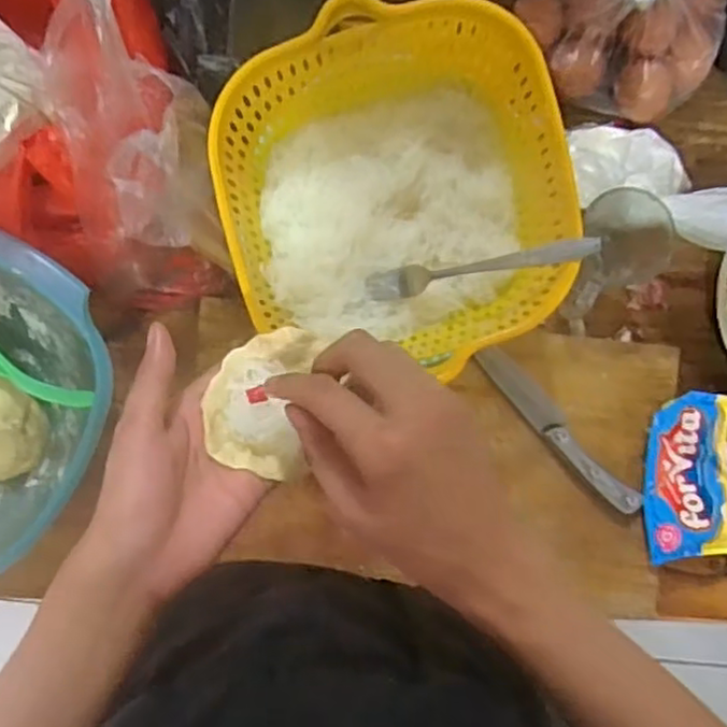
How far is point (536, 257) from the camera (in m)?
0.50
